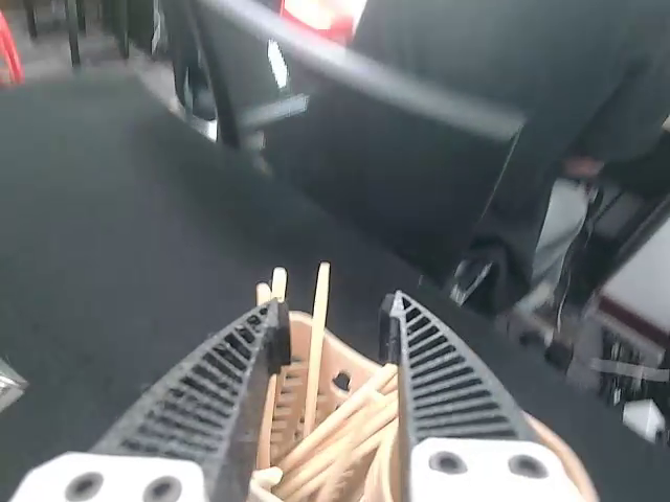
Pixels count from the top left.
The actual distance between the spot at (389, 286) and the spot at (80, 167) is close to 338 mm.
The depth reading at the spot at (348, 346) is 404 mm.
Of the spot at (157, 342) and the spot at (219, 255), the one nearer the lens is the spot at (157, 342).
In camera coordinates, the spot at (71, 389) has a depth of 326 mm.
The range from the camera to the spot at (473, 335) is 451 mm.
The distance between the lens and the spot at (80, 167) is 485 mm.
